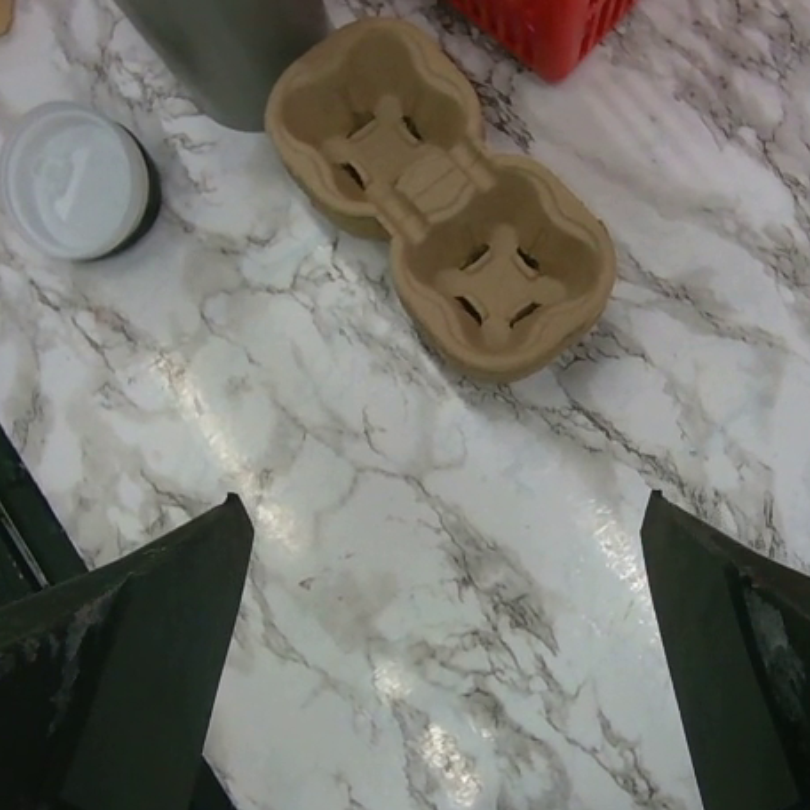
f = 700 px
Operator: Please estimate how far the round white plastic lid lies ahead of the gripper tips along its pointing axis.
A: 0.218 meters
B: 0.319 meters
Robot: B
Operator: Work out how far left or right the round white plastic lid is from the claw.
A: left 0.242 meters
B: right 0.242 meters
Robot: A
